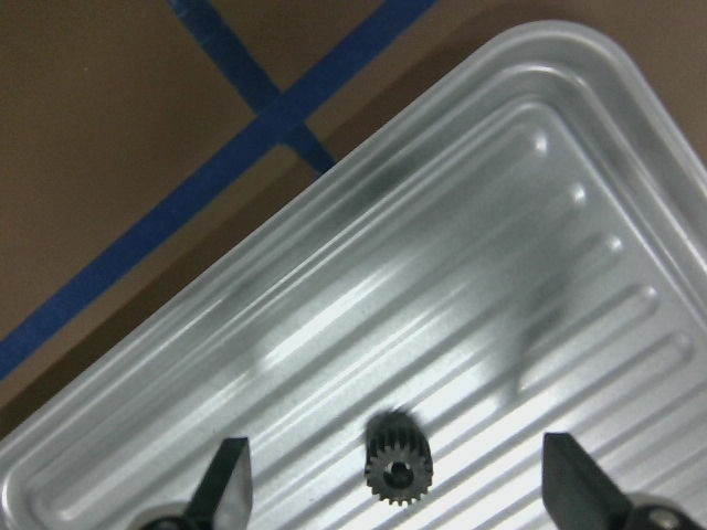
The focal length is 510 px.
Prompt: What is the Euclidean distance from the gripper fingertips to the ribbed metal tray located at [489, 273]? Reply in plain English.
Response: roughly 64 mm

